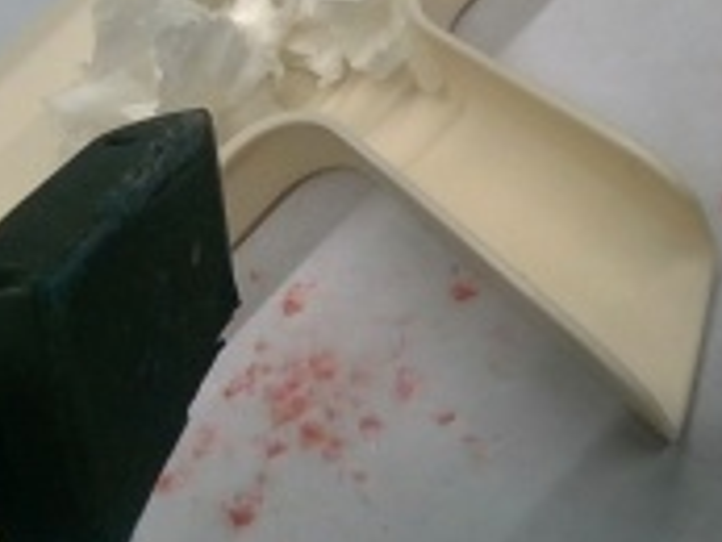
From where the picture was taken, pixel (x=561, y=406) is about 13.6cm away.
The direct distance between pixel (x=381, y=148) and pixel (x=552, y=310) works out to 5.5cm.
The camera is separated from pixel (x=381, y=148) by 17.1cm.
In camera coordinates, pixel (x=273, y=381) has a depth of 16.2cm.
The range from the camera to pixel (x=114, y=164) is 9.9cm.
In camera coordinates, pixel (x=690, y=2) has a depth of 15.2cm.
The range from the camera to pixel (x=381, y=514) is 14.2cm.
